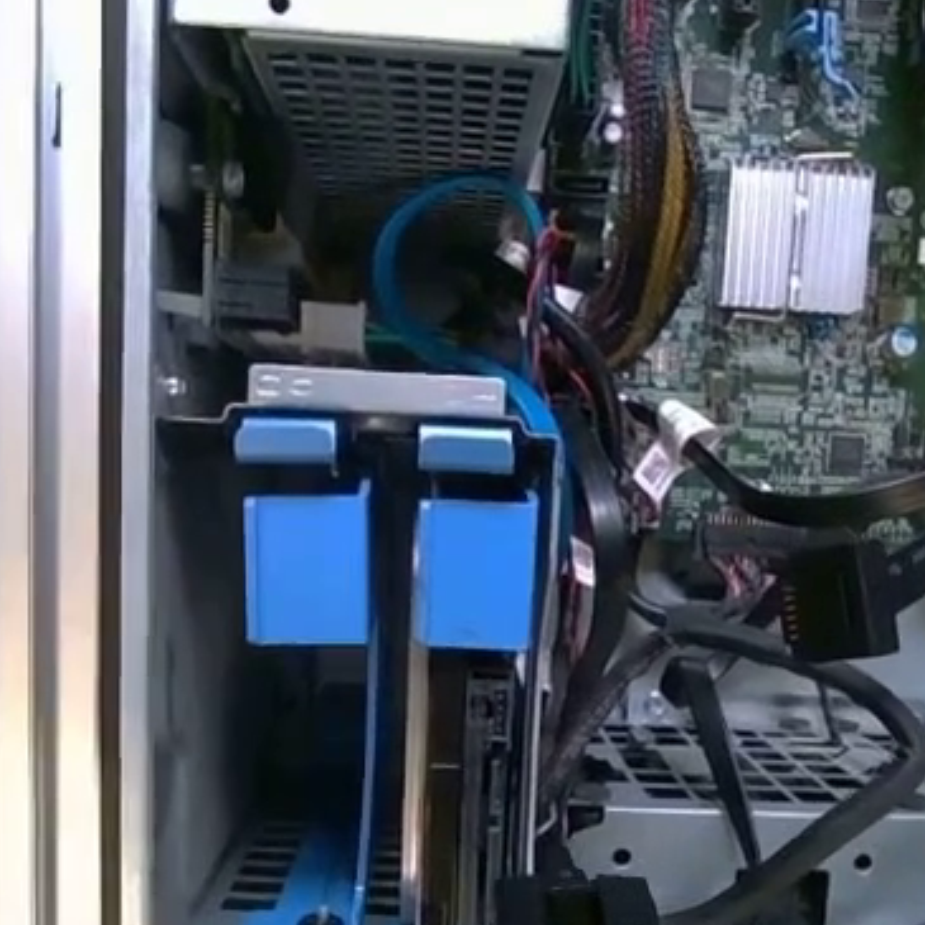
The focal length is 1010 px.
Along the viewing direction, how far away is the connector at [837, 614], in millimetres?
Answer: 119
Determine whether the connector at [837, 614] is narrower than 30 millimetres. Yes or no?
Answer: yes
